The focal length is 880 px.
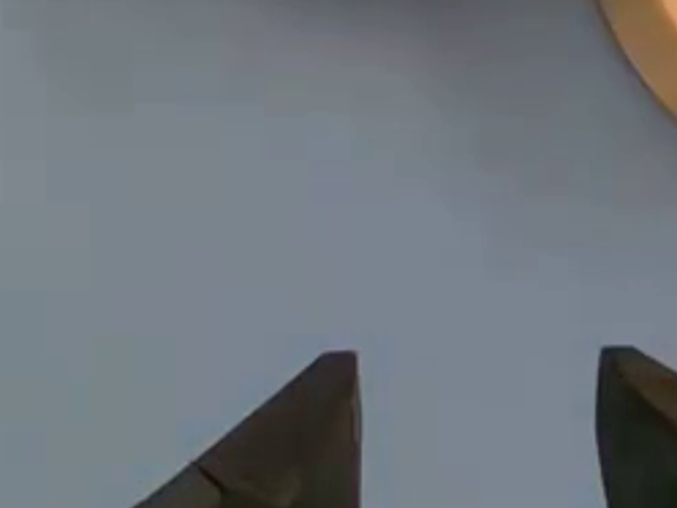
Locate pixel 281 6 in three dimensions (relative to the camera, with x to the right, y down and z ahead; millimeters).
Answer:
(-15, -65, 234)

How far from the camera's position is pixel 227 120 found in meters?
0.233

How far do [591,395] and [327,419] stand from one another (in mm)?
171

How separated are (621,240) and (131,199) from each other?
0.430 ft

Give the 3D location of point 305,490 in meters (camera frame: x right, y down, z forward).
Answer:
(-0.003, 0.019, 0.072)

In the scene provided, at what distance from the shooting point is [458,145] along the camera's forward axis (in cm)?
23.7

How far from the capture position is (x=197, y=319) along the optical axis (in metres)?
0.232

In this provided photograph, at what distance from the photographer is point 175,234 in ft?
0.761

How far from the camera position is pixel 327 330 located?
234mm

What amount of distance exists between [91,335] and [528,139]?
0.126m

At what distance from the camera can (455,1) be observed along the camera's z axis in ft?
0.780

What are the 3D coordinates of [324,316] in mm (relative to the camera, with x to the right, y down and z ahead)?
(-3, 16, 234)

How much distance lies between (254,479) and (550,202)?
181 millimetres

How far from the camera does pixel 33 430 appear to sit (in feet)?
0.751

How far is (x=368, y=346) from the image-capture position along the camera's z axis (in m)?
0.235

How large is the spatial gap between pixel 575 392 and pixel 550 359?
11 mm

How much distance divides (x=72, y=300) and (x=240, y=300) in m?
0.042

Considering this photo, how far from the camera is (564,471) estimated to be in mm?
238
